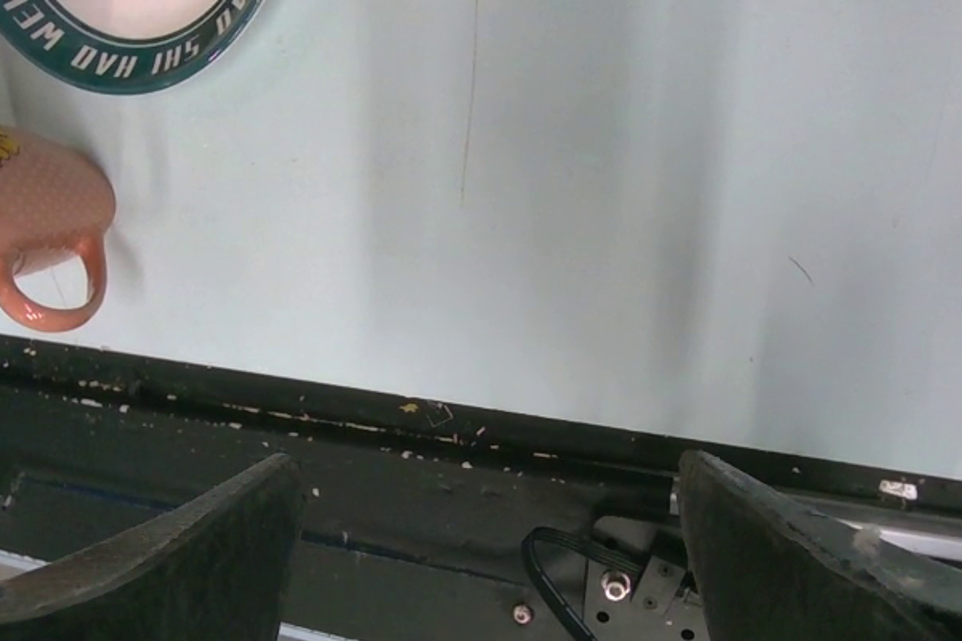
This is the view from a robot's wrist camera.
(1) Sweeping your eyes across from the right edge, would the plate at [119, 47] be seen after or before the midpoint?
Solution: After
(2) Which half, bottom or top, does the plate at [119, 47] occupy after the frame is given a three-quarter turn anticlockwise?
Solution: Top
